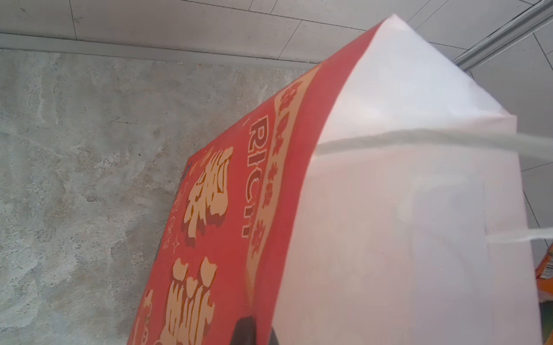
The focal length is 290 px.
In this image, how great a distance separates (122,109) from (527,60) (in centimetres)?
79.7

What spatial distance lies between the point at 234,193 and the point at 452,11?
610 mm

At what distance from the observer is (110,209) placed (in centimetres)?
33.0

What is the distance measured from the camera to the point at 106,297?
30.6cm

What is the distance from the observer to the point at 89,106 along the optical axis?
34.7 centimetres

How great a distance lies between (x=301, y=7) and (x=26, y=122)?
0.40 meters

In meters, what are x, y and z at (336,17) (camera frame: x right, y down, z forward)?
(0.098, -0.244, 0.488)

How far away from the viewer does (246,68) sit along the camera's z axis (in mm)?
474

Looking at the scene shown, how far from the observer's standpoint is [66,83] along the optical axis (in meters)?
0.34

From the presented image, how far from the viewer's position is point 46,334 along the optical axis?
27.6 cm

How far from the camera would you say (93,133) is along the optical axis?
34.1 centimetres

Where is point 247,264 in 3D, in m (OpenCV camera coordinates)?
(-0.011, 0.030, 0.105)

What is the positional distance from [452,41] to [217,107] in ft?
1.76

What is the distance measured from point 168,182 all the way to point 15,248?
6.48 inches

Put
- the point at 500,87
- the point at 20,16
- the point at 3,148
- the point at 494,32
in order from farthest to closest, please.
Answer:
the point at 500,87 → the point at 494,32 → the point at 20,16 → the point at 3,148

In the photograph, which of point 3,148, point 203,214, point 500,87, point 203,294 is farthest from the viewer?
point 500,87

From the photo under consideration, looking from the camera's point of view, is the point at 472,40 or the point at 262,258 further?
the point at 472,40

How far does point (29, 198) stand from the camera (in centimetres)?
29.6

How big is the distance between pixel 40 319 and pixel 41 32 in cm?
32.4

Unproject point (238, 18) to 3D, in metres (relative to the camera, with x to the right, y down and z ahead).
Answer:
(-0.060, -0.221, 0.434)

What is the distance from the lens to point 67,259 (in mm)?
299

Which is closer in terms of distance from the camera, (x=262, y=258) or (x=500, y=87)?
(x=262, y=258)

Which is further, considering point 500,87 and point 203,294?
point 500,87
